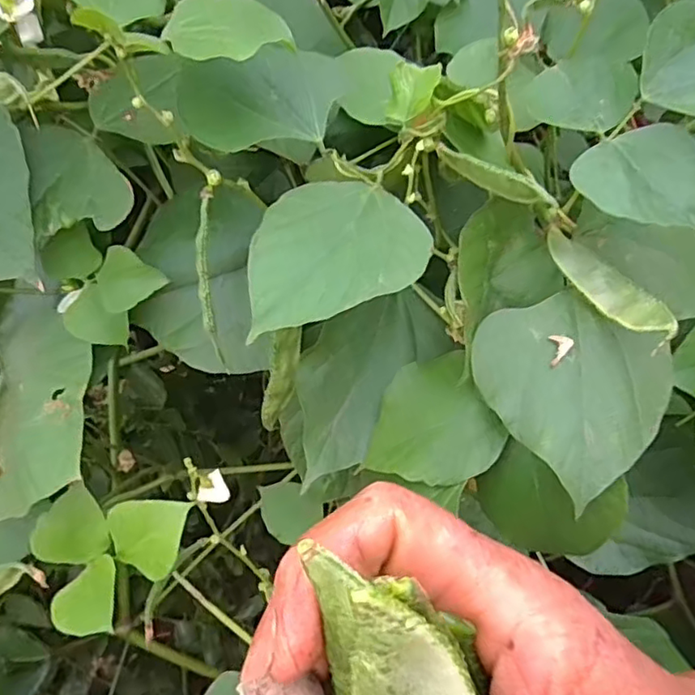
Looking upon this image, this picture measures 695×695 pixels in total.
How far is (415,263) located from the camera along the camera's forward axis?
0.663 feet

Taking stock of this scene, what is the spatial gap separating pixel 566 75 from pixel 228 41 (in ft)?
0.467

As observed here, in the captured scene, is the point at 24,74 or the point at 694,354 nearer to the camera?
the point at 24,74

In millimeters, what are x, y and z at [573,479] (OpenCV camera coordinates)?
(83, 48, 220)

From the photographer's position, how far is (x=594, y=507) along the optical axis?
234mm

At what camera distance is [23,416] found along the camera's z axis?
262mm

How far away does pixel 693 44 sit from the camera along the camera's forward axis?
0.721 ft

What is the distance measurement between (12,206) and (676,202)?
9.88 inches

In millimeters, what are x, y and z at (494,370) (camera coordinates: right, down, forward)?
(58, 9, 239)

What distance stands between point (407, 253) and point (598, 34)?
193 mm

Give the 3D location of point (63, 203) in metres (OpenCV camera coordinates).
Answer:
(-0.118, -0.060, 0.249)

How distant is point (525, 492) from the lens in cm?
24.5

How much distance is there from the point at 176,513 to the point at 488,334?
0.501ft

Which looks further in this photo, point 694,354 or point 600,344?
point 694,354

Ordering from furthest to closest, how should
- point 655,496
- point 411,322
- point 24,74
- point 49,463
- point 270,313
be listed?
point 655,496, point 411,322, point 49,463, point 24,74, point 270,313

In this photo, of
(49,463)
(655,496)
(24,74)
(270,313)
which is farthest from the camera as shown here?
(655,496)

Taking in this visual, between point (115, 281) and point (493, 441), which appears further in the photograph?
point (115, 281)

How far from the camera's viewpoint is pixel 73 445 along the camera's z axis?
0.801 feet

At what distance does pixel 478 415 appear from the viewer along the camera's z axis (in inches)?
9.60

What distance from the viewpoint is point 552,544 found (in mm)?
249

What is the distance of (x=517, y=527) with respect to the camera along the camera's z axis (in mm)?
252

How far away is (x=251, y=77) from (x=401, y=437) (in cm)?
15.4

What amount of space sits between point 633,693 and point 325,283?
5.36 inches
